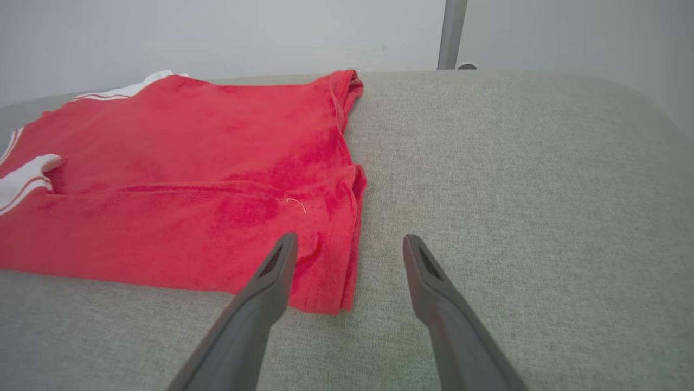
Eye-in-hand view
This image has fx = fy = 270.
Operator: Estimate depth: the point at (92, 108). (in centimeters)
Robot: 32.3 centimeters
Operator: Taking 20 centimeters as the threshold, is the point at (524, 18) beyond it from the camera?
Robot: yes
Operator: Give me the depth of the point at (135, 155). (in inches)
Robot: 9.6 inches
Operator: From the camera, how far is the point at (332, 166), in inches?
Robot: 8.0 inches
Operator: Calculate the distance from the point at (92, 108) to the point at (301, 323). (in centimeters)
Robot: 38.6 centimeters
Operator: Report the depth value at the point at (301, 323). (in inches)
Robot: 5.9 inches
